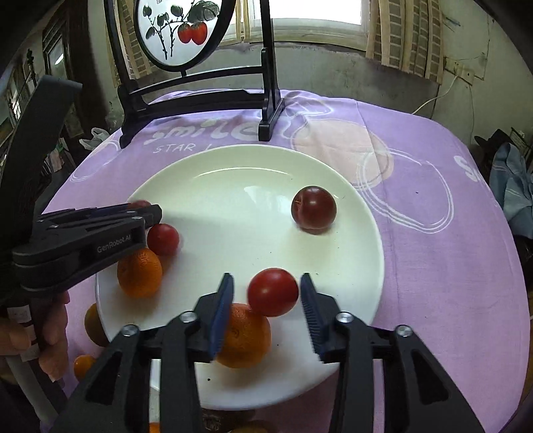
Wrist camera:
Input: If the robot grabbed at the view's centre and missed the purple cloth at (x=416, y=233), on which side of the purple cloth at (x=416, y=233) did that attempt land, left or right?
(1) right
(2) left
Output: 2
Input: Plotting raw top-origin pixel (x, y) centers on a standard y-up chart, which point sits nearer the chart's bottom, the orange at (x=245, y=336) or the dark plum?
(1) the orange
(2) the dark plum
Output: 2
